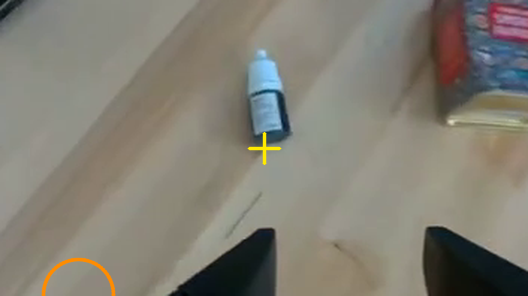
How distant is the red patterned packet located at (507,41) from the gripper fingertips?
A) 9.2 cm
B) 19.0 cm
B
